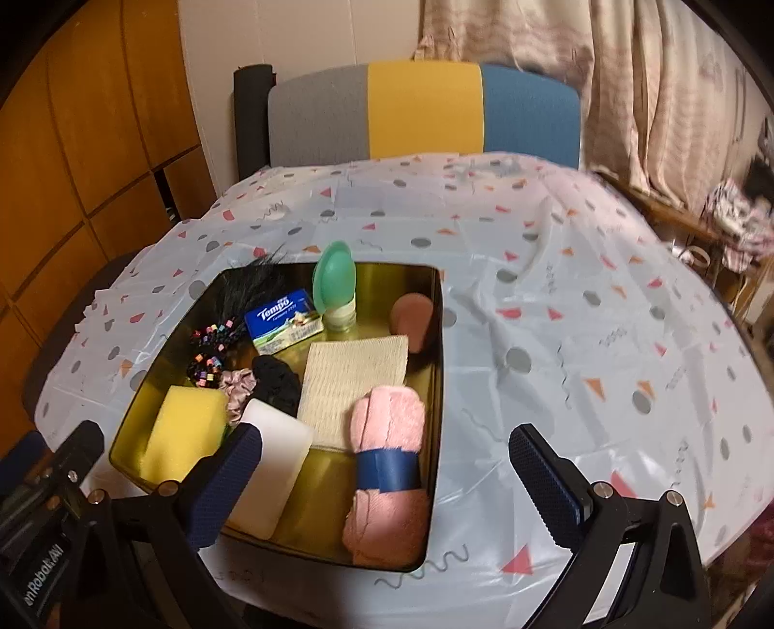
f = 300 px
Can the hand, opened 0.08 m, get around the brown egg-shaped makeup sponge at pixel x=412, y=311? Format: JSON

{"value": true}

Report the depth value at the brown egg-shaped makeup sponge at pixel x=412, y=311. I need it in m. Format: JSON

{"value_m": 0.269}

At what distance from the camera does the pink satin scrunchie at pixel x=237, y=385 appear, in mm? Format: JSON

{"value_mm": 235}

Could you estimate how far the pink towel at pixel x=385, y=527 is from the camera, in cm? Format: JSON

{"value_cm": 15.1}

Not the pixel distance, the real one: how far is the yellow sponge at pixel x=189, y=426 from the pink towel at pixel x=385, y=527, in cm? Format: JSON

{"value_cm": 18.3}

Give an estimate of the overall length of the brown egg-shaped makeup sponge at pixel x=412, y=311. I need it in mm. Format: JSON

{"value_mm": 58}

